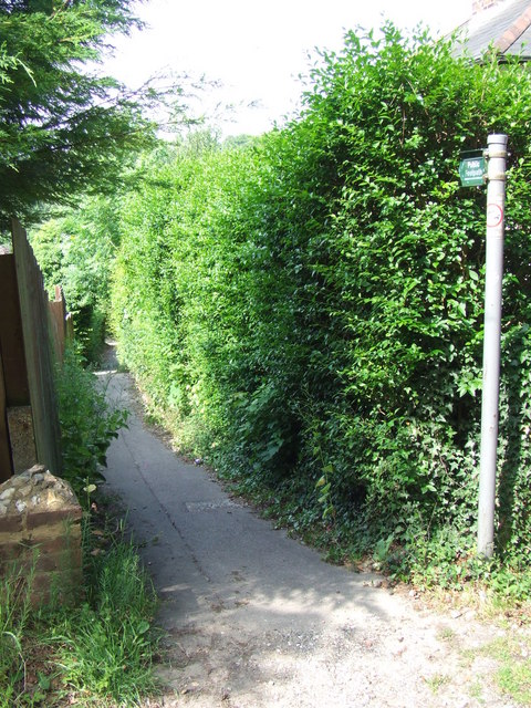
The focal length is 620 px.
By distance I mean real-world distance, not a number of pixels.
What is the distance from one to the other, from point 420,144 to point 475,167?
541mm

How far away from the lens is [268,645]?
3.53 m

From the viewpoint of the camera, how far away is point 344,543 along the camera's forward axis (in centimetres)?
492

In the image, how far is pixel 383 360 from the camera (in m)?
4.43

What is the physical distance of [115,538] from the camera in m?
4.95

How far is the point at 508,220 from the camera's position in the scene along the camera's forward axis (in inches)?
169

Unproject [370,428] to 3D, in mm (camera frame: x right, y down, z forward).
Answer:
(768, 548, 4590)

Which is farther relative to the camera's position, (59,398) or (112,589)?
(59,398)

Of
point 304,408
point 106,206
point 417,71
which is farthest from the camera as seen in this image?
point 106,206

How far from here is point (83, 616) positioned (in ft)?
10.6

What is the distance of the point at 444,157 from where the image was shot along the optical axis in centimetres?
435

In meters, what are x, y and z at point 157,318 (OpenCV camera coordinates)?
(-1.88, -0.63, 10.90)

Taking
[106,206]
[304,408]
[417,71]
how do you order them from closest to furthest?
[417,71], [304,408], [106,206]

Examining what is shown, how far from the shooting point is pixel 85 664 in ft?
9.73

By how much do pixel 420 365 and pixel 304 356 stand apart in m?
1.14

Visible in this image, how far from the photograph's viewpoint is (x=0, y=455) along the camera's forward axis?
12.4ft

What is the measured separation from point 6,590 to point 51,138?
256 centimetres

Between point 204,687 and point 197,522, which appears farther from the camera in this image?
point 197,522

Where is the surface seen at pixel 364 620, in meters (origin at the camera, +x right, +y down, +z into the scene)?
(0.61, 1.65, 3.88)

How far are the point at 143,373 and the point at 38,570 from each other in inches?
387

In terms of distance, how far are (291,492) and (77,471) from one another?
6.85 feet

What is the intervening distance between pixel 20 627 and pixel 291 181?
3.76 meters

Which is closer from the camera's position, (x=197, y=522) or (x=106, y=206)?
(x=197, y=522)
